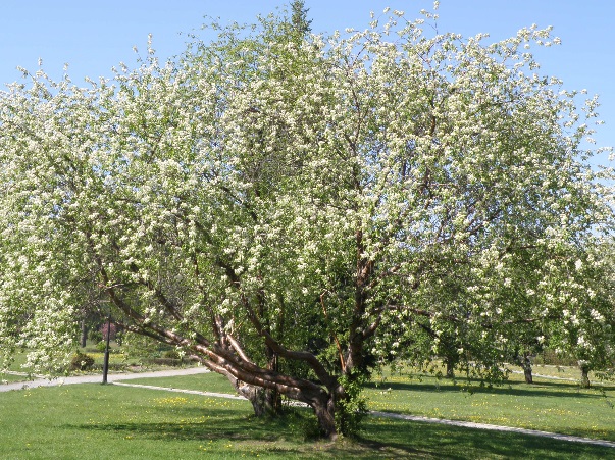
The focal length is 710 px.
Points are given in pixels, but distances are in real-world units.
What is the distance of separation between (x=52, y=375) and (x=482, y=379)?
1138 centimetres

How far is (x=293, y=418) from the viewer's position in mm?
24438

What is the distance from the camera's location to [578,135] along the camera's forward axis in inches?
737

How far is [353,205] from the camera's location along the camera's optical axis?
18.5m

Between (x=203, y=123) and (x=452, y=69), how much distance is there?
6.84m

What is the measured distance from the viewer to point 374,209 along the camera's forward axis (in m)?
16.7

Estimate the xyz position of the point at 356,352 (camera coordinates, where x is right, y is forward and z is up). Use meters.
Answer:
(1.42, 20.62, -3.54)

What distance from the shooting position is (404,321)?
718 inches

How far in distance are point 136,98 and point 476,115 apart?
370 inches

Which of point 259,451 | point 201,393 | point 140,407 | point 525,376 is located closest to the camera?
point 259,451

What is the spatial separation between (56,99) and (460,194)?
38.7ft

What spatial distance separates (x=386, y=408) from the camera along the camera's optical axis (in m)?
34.8

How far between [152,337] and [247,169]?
5.62m

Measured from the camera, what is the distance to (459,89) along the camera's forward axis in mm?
18547

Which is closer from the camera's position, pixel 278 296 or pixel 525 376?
pixel 278 296

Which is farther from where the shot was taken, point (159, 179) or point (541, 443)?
point (541, 443)

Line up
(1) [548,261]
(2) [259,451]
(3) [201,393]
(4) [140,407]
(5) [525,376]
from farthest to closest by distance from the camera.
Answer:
(5) [525,376], (3) [201,393], (4) [140,407], (2) [259,451], (1) [548,261]

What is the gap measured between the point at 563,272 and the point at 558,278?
495 mm

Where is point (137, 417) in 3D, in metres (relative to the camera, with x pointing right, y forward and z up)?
(-6.40, 26.78, -7.06)

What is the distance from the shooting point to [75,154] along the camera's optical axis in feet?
61.3

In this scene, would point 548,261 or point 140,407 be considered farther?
point 140,407

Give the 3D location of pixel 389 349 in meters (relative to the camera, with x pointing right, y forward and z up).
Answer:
(2.21, 19.25, -3.22)

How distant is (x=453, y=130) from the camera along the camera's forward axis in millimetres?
17766
